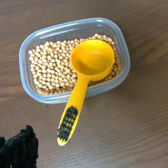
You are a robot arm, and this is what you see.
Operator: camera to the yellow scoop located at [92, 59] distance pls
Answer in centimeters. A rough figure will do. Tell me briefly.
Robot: It's about 24cm away.
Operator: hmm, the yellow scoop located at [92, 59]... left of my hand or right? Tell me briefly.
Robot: The answer is left.
